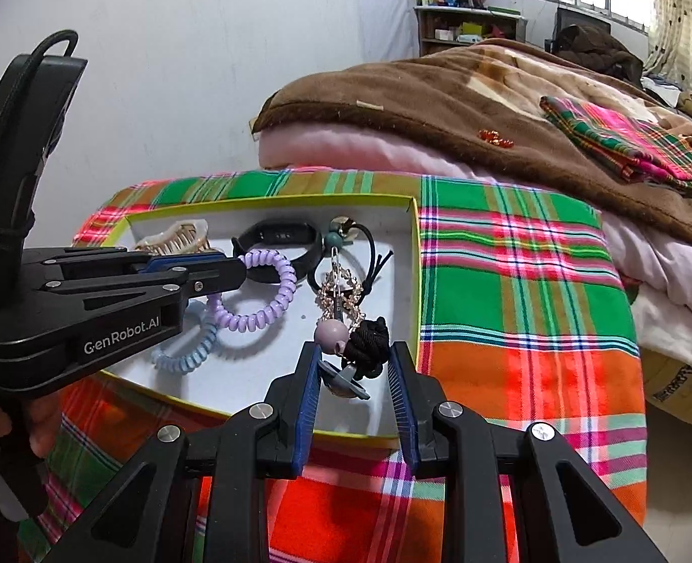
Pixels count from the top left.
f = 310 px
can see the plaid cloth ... yes
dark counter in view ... no
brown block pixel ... not in frame
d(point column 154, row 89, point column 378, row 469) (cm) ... 106.1
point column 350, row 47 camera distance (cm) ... 124.1
